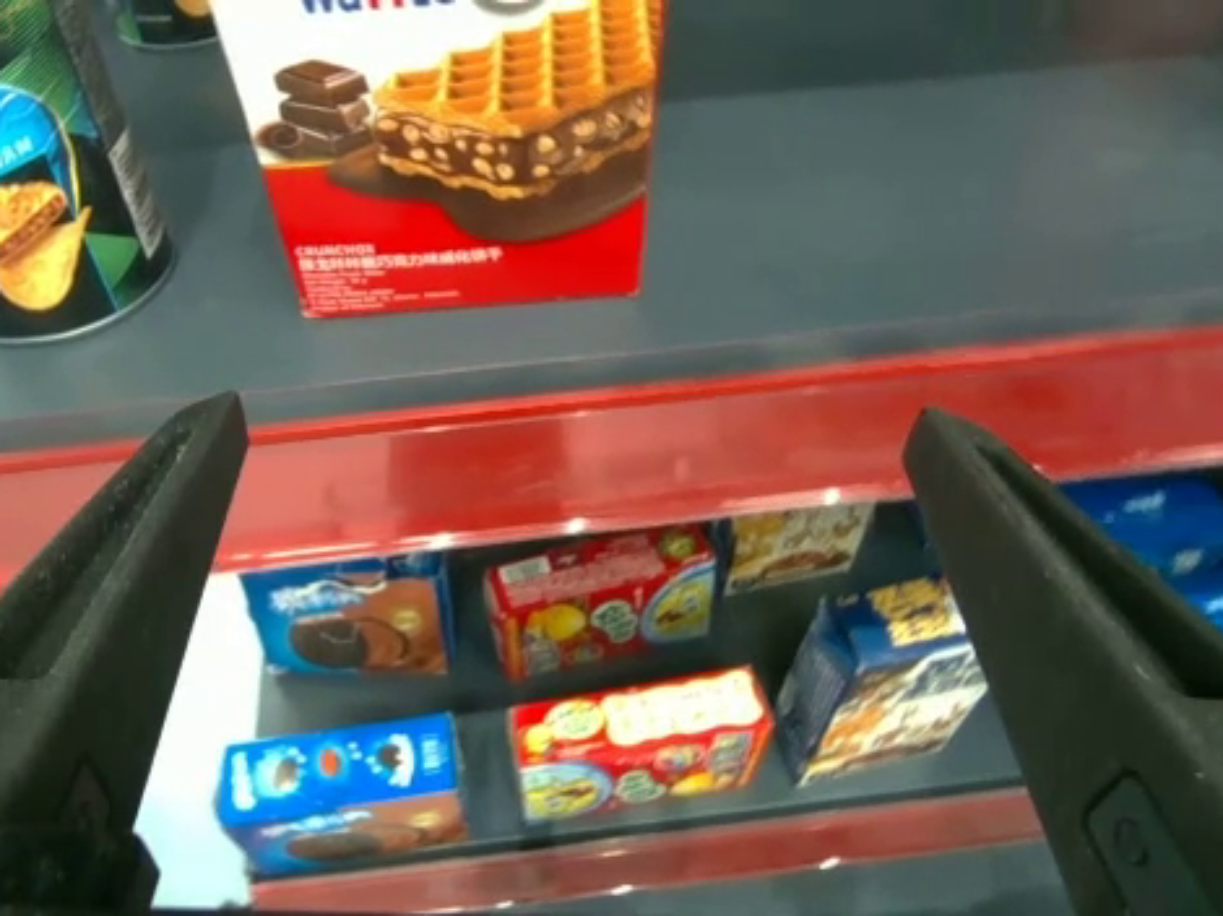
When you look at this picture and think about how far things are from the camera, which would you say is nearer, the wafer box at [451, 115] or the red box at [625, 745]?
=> wafer box
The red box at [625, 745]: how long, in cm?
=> 15
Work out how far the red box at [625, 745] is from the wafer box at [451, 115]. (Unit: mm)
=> 379
